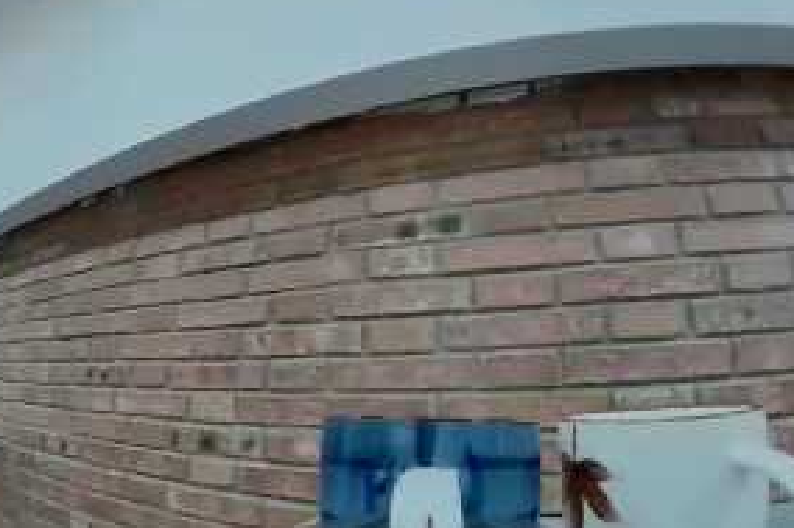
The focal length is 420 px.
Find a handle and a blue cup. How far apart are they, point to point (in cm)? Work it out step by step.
Handle: pixel (787, 473), depth ≈ 8.9 cm
Blue cup: pixel (364, 453), depth ≈ 13.5 cm
Gap across the image ≈ 11.8 cm
Depth gap = 13.5 - 8.9 = 4.6 cm
Total distance = sqrt(gap across the image^2 + depth gap^2) = sqrt(11.8^2 + 4.6^2) = 12.7 cm
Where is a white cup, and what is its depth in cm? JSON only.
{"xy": [658, 481], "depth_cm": 11.3}
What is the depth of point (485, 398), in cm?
58.0
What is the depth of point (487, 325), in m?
0.60
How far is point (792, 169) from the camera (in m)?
0.50
